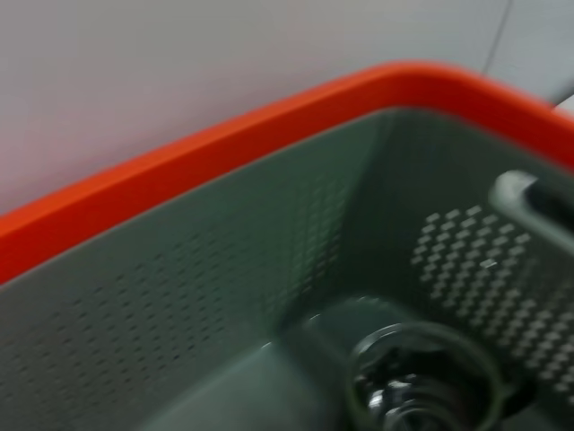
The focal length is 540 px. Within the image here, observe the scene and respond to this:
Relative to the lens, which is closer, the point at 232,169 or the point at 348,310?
the point at 232,169

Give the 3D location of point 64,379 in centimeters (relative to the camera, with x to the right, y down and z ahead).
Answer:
(-10.2, 7.5, 25.8)

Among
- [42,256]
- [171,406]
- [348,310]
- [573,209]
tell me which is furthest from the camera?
[348,310]

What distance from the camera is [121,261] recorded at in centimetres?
23.5

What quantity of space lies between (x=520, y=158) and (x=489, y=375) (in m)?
0.112

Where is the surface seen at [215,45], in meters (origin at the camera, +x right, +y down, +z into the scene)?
(-0.029, -0.077, 0.242)

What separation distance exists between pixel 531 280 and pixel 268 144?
175 millimetres

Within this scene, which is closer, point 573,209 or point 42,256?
point 42,256

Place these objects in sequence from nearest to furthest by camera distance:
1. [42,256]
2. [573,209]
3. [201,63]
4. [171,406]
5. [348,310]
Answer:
[42,256] < [201,63] < [573,209] < [171,406] < [348,310]

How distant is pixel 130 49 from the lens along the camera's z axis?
0.715 ft

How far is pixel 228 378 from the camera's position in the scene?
35.6cm

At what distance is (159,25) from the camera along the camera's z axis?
219 mm

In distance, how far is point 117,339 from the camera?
26.7 centimetres

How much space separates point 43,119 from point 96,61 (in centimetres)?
3.0

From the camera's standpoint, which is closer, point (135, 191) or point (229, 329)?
point (135, 191)

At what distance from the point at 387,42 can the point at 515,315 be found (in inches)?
7.17

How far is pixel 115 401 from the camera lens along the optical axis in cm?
30.0

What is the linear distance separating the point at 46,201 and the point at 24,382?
0.093 meters

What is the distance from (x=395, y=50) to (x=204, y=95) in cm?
14.3

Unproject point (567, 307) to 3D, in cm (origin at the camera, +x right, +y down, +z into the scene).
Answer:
(15.9, 4.9, 30.7)

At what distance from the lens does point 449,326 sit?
1.231 ft

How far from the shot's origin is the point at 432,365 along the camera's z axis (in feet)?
0.998

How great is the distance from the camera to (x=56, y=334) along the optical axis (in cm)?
23.6
